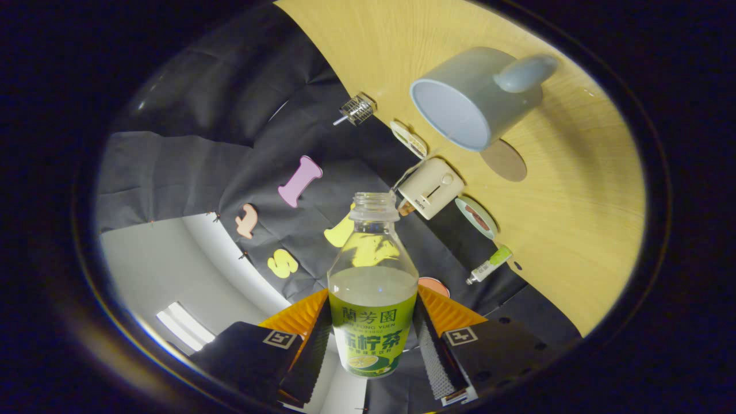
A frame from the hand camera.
<question>How far off is the spot at [354, 129] from whoever took this picture?</question>
<answer>Around 778mm.</answer>
<question>What depth does the camera see the spot at [255, 260] at?</question>
<answer>Maybe 1142mm.</answer>
<question>checking depth order, the small tube at [489, 264] or the cream toaster-like box at [431, 187] nearer the camera?</question>
<answer>The cream toaster-like box sits closer.</answer>
<question>How much more distant from the viewpoint is the spot at [321, 204] than the spot at [394, 295]?</question>
<answer>I'd say 831mm.</answer>
<question>Work out how far the spot at [393, 336] is from the camera's viewpoint.</question>
<answer>Looks like 92mm.</answer>
<question>What is the distance between the camera and the round brown coaster at [505, 160]?</question>
<answer>234mm.</answer>
<question>Find the real distance, not the image one, between the small tube at [489, 264] and the round brown coaster at [505, 160].</question>
<answer>Roughly 500mm in a straight line.</answer>
